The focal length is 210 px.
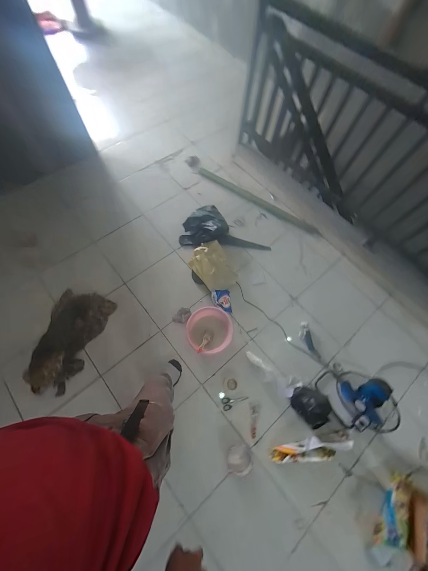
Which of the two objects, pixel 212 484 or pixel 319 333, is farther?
pixel 319 333

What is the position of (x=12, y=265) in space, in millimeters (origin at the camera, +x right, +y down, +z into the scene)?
(-1282, -129, 1364)

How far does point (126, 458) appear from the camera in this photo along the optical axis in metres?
0.343

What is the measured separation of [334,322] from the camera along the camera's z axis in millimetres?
1535

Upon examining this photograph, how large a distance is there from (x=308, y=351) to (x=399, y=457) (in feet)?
2.285

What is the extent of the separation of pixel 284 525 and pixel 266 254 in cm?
151.8

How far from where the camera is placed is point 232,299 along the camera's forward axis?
1.429m

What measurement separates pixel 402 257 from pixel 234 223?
1.087 metres

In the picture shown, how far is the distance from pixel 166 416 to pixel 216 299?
34.46 inches

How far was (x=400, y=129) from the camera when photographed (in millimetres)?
972

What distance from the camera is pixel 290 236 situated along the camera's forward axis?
1.569 m

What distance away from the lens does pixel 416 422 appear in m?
1.238

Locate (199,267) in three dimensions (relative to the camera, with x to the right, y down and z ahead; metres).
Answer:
(-0.095, -0.118, 1.414)

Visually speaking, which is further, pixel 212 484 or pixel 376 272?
pixel 376 272

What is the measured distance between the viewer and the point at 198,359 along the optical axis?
124.8cm

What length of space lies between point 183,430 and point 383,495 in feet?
3.442

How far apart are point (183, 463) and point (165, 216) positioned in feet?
5.393

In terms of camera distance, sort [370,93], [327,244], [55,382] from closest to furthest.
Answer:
[370,93] → [55,382] → [327,244]

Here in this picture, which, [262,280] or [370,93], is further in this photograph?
[262,280]

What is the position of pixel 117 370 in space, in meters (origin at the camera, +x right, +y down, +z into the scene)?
(-0.553, 0.488, 1.230)

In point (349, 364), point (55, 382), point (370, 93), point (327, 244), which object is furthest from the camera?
point (327, 244)

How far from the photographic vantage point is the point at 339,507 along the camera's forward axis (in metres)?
1.098

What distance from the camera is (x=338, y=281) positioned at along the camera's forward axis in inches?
59.05
